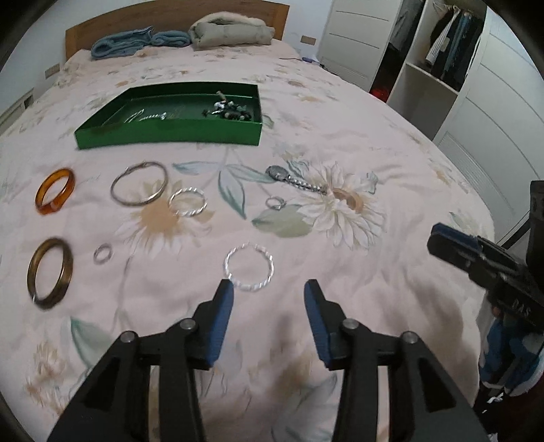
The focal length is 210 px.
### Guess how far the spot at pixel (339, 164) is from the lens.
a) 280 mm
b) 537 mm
a)

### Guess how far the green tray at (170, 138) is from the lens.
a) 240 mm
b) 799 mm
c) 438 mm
a)

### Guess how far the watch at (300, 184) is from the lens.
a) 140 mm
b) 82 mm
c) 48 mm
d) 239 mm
d)

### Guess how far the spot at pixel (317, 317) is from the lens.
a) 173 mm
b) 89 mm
b)

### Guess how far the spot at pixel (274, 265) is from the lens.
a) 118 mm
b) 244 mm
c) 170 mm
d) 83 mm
c)

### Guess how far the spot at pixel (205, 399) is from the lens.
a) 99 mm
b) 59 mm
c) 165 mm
a)

